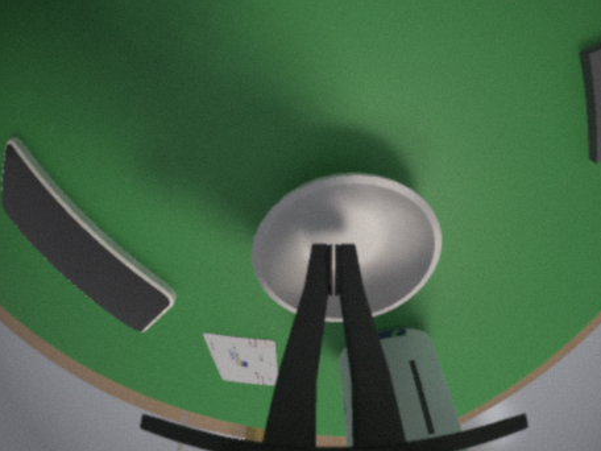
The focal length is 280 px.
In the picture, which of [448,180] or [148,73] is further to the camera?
[448,180]

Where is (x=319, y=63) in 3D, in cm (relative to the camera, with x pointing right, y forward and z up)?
(0.6, 9.1, 6.0)

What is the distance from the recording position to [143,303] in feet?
0.54

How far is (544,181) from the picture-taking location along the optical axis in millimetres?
112

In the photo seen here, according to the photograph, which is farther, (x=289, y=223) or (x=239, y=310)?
(x=239, y=310)

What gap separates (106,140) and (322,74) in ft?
0.35

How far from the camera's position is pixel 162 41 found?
0.281 feet

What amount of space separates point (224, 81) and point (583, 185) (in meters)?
0.22

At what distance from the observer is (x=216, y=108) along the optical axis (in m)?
0.10

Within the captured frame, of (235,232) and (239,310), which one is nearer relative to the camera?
(235,232)

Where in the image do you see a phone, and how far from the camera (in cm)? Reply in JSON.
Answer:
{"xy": [79, 244], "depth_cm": 13.8}

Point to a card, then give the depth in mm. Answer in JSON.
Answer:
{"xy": [244, 358], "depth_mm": 207}

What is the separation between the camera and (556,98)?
0.09 metres

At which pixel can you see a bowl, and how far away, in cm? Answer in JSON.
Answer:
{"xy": [344, 218], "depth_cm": 12.5}

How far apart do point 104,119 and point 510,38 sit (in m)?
0.19

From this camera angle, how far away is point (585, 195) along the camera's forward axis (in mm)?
115

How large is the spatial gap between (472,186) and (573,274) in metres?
0.18

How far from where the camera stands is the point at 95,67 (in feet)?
0.29

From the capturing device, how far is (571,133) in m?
0.09

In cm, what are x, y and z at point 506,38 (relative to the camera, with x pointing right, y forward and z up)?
(8.6, 7.5, 7.9)
